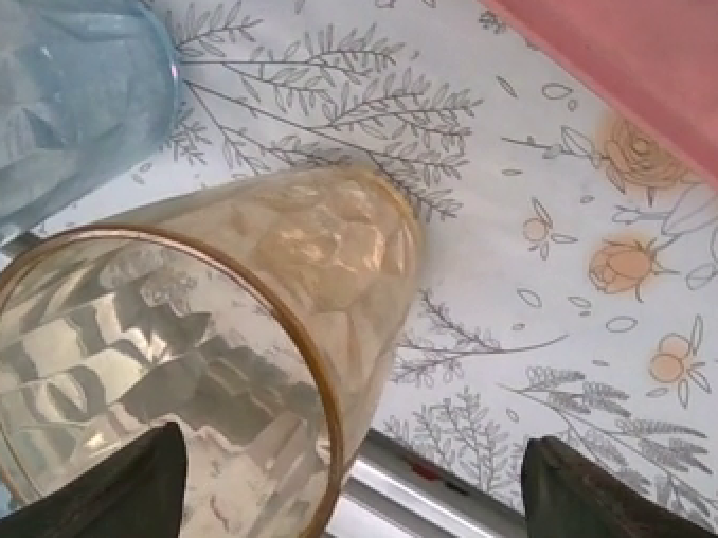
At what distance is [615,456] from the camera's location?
28.9 centimetres

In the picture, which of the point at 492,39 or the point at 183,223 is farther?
the point at 492,39

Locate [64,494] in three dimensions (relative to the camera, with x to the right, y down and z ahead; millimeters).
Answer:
(-39, 30, 108)

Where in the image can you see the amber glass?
(189, 401)

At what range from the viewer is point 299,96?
0.926ft

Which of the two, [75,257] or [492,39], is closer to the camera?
[75,257]

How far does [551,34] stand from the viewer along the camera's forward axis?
252 mm

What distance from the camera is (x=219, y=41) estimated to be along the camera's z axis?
0.932ft

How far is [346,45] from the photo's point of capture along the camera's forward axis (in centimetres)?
27.3

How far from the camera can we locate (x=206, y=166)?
0.298m

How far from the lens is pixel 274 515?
174mm

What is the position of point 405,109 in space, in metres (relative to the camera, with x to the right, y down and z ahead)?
(0.015, -0.051, 0.274)

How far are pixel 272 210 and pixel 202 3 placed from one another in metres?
0.124

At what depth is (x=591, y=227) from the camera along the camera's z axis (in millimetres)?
269

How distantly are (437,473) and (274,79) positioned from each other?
0.507 feet

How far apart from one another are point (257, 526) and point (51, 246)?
72 mm

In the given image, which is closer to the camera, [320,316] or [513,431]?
[320,316]

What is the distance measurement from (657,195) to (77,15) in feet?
0.581
